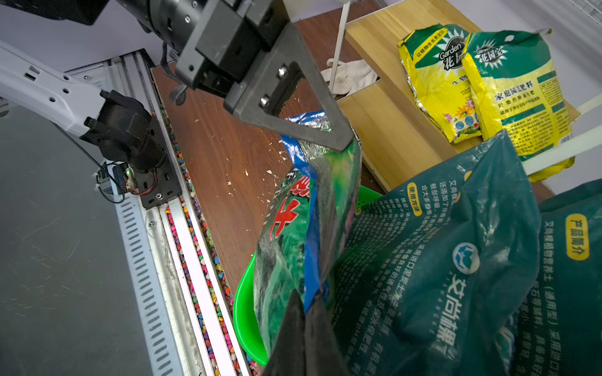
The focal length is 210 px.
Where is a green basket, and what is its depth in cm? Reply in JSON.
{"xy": [245, 320], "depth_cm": 27.7}
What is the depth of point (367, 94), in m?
0.502
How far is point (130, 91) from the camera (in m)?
0.507
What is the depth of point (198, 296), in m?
0.367
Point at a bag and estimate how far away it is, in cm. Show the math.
Position in the image: (431, 49)
Edge pixels: (430, 27), (458, 142)
Apparent size = √((458 − 430)² + (142 − 27)²) = 118 px
Actual size ≈ 13.4 cm
Distance from the camera = focal length × actual size / apparent size = 210 × 13.4 / 118 = 23.8 cm
